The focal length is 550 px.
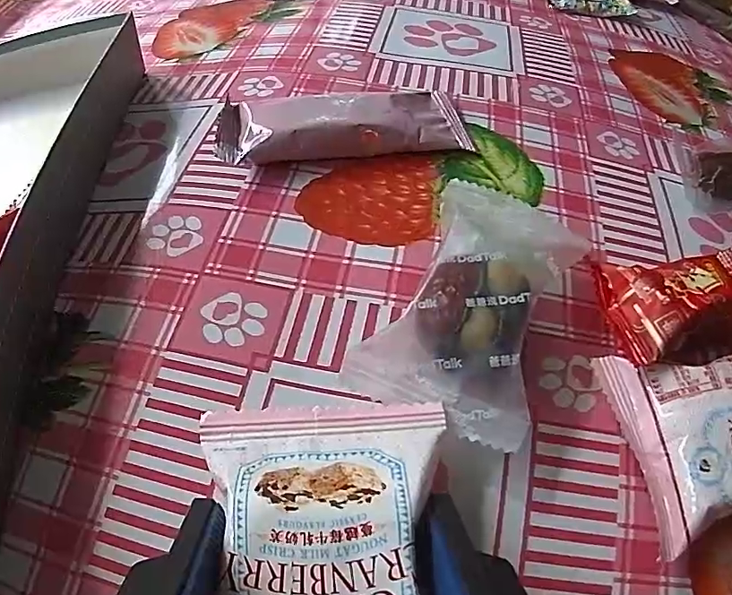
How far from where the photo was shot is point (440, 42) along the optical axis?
25.9 centimetres

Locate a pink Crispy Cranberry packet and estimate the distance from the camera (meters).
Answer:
(323, 534), 0.098 meters

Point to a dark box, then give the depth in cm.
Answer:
(37, 301), 14.3 cm

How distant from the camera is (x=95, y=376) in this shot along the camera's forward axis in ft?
0.457

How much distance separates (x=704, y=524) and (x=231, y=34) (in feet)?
0.969

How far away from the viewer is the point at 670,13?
33.0 cm

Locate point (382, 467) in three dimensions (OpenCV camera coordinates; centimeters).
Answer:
(0.4, 3.4, 10.8)

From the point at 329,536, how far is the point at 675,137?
0.231m

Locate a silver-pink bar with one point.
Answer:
(341, 126)

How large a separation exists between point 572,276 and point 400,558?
10.8 centimetres

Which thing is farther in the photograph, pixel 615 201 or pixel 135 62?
pixel 135 62

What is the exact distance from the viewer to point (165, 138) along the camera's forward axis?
20.7cm

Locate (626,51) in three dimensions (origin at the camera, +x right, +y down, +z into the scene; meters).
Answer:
(0.151, -0.146, 0.271)

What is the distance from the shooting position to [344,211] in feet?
0.591

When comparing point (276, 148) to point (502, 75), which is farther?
point (502, 75)

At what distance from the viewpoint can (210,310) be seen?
0.504 ft

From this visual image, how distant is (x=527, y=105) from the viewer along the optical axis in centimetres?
22.5

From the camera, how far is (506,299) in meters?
0.133

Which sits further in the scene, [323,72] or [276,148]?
[323,72]

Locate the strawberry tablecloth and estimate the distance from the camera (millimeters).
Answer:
[332, 32], 261 millimeters

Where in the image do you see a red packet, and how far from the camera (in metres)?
[682, 310], 0.129 metres

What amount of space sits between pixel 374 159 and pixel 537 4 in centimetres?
20.9
